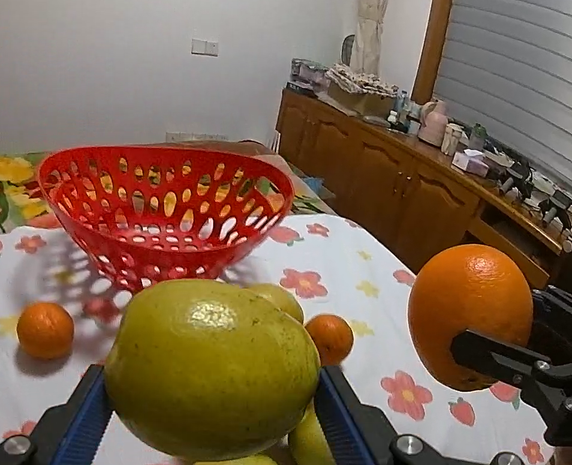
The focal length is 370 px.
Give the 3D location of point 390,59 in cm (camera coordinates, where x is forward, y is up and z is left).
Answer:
(208.0, 108.4, -69.3)

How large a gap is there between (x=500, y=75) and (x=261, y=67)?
4.764ft

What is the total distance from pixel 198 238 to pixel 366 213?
152.3 cm

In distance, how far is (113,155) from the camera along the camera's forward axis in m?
0.390

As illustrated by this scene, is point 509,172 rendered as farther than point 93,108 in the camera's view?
No

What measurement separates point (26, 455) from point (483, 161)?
69.06 inches

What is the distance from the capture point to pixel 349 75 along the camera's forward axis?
183.4 centimetres

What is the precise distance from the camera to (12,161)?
1044 mm

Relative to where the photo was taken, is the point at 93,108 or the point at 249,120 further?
the point at 249,120

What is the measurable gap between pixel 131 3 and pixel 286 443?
2132mm

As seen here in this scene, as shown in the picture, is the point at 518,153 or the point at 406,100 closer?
the point at 518,153

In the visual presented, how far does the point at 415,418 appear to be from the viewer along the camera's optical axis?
27.8 cm

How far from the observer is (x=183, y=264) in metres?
0.265

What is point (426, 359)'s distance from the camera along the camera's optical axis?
184mm

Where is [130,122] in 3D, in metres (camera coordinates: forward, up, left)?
(1.979, 0.674, 0.890)

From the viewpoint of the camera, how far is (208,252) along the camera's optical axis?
0.262 meters

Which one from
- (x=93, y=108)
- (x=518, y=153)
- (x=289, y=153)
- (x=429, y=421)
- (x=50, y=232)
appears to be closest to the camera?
(x=429, y=421)

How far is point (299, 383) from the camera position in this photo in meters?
0.095

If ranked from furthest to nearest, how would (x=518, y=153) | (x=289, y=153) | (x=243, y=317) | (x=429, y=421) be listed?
(x=289, y=153), (x=518, y=153), (x=429, y=421), (x=243, y=317)

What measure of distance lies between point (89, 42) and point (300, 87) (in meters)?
1.303

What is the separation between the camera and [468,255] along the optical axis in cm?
18.8

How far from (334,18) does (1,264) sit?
258.7 cm

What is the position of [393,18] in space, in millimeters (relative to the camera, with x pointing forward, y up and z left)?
(1988, 1350, -735)
